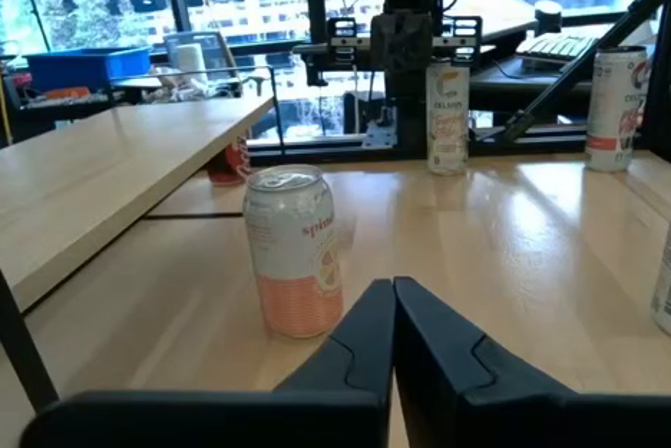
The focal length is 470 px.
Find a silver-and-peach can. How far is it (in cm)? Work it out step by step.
Pixel: (294, 269)
Edge pixels: (283, 165), (303, 338)
Span in pixels = √((303 - 283)² + (338 - 165)²) = 174 px
Physical span ≈ 12.9 cm
Depth = focal length × physical span / span in pixels = 470 × 12.9 / 174 = 34.8 cm
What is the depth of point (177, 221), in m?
0.585
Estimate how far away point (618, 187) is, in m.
0.571
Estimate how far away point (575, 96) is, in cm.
74.2
